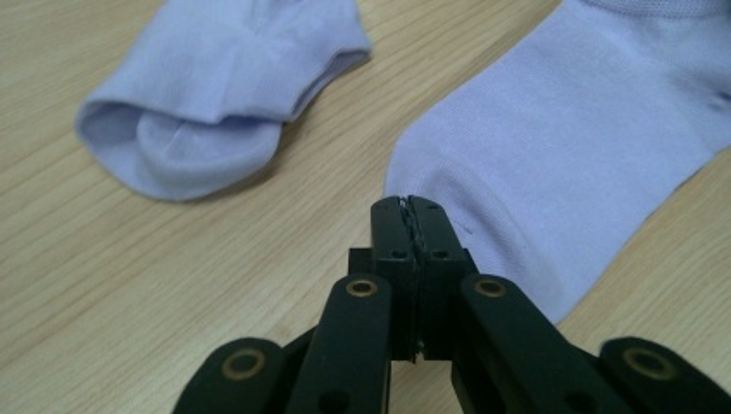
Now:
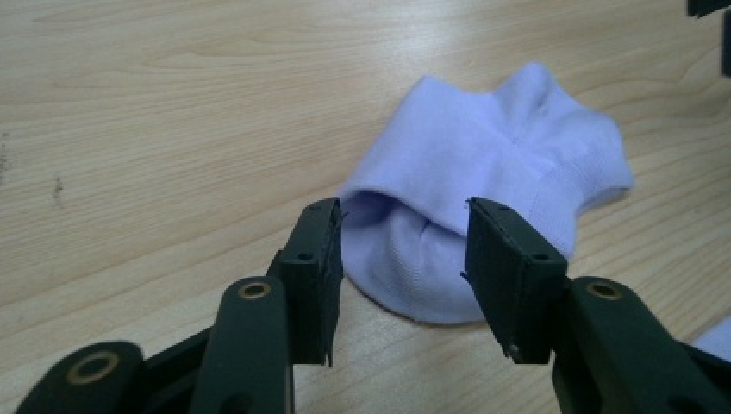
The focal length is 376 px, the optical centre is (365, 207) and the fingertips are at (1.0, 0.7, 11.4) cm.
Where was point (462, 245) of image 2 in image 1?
[219, 132]
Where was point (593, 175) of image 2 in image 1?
[325, 45]
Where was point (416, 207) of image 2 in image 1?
[152, 109]
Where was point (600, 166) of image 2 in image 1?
[331, 35]
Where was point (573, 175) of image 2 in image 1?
[309, 49]
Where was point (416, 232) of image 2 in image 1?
[169, 130]
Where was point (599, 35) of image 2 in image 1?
out of view
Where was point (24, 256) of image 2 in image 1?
out of view
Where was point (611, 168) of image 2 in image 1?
[341, 34]
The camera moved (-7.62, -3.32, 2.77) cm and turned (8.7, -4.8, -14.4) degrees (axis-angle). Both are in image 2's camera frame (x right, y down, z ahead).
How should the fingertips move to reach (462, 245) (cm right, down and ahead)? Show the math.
Match in image 1: (219, 132)
Lens distortion: small
Corrected for the turn = (219, 132) rotated by (-8.7, 4.8, 14.4) degrees = (272, 162)
Parallax in x = 272 - 462 = -190 px
Pixels from centre = 272 - 365 = -93 px
Depth = (focal length · move right - pixels from centre · move ahead) / parallax = (376 · (-7.62) - (-93) · 2.77) / (-190) = (-2865.12 - (-257.61)) / (-190) = -2607.51 / (-190) = 13.7 cm
Right of the camera = (x - centre x) · depth / focal length = (462 - 365) · 13.7 / 376 = 3.5 cm
Down from the camera = (y - centre y) · depth / focal length = (245 - 207) · 13.7 / 376 = 1.4 cm
From the fingertips = (right, down, depth) - fingertips = (3.5, 1.4, 13.7) - (1.0, 0.7, 11.4) = (2.5, 0.7, 2.3) cm
Between the fingers? no
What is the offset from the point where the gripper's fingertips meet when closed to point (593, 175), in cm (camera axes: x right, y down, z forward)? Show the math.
Match in image 1: (325, 45)
Lens distortion: small
Corrected for the turn = (325, 45) rotated by (-8.7, 4.8, 14.4) degrees = (390, 108)
Parallax in x = 390 - 593 = -203 px
Pixels from centre = 390 - 365 = 25 px
Depth = (focal length · move right - pixels from centre · move ahead) / parallax = (376 · (-7.62) - 25 · 2.77) / (-203) = (-2865.12 - 69.25) / (-203) = -2934.37 / (-203) = 14.5 cm
Right of the camera = (x - centre x) · depth / focal length = (593 - 365) · 14.5 / 376 = 8.8 cm
Down from the camera = (y - centre y) · depth / focal length = (175 - 207) · 14.5 / 376 = -1.2 cm
From the fingertips = (right, down, depth) - fingertips = (8.8, -1.2, 14.5) - (1.0, 0.7, 11.4) = (7.8, -1.9, 3.1) cm
Between the fingers? no
